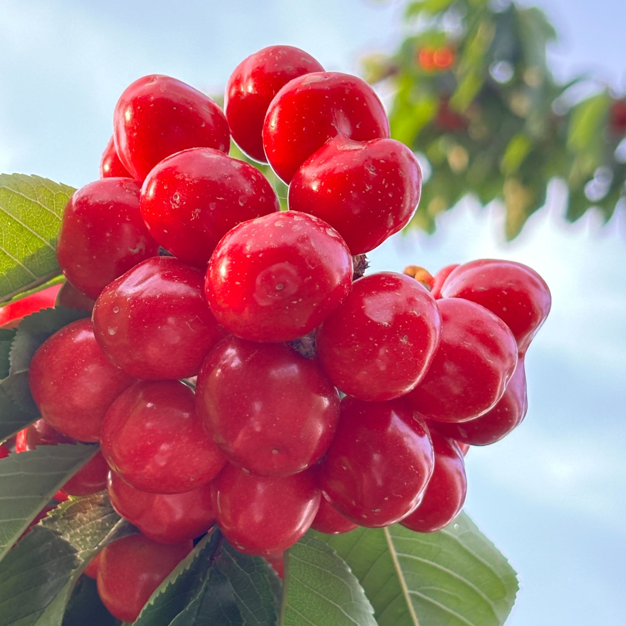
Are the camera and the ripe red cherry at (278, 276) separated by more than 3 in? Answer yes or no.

Yes.

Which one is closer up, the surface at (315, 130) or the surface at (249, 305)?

The surface at (249, 305).

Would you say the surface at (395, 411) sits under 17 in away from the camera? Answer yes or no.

Yes.

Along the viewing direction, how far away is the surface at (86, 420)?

Approximately 7 in.

